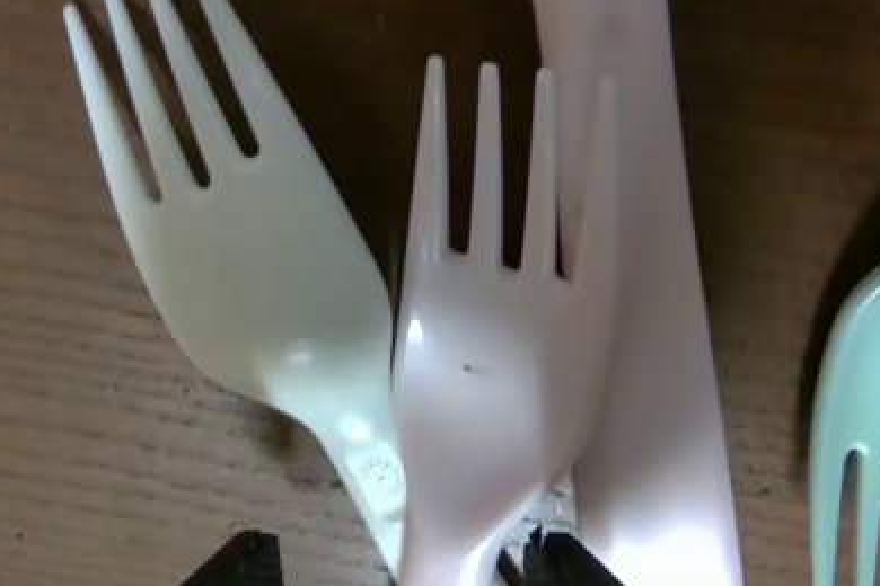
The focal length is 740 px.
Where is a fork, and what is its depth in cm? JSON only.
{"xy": [249, 251], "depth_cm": 9.1}
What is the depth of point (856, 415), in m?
0.094
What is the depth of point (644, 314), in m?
0.090
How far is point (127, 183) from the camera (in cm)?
9.0
